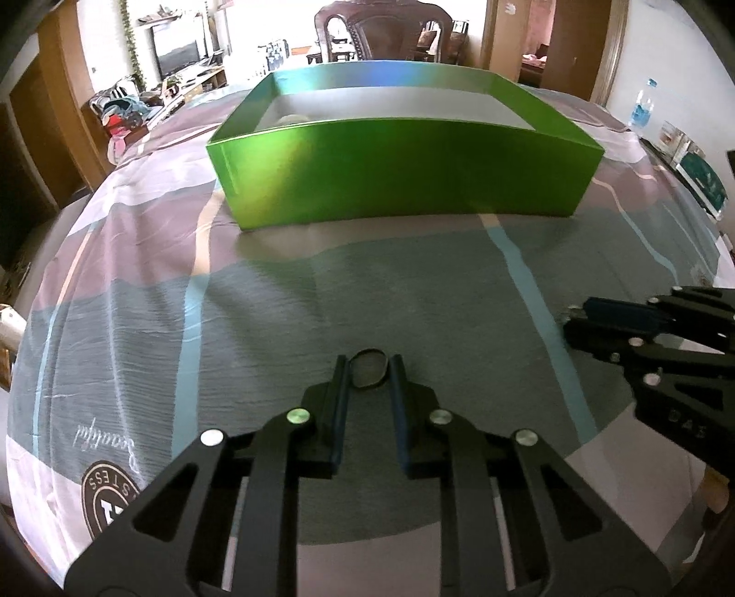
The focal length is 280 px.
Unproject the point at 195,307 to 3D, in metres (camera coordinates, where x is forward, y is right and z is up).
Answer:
(0.149, -0.106, -0.010)

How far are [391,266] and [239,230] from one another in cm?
11.1

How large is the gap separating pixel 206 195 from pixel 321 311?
0.549ft

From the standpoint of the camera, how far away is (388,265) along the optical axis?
16.6 cm

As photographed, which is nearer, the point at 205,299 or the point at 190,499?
the point at 190,499

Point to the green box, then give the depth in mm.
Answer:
(404,171), 157 mm

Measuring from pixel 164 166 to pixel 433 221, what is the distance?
1.093 feet

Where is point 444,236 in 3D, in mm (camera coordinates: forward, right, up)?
(179, 51, 36)

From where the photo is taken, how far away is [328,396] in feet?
0.29

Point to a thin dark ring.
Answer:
(369,368)

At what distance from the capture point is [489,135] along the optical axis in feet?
0.45

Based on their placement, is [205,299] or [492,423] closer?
[492,423]

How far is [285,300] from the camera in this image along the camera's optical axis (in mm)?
153

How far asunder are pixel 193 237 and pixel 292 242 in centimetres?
8.5

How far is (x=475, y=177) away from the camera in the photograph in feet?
0.54

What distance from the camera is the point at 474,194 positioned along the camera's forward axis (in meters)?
0.18

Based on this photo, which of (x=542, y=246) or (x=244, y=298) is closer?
(x=244, y=298)

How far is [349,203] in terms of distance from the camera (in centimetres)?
17.5

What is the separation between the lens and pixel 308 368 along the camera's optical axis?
131mm
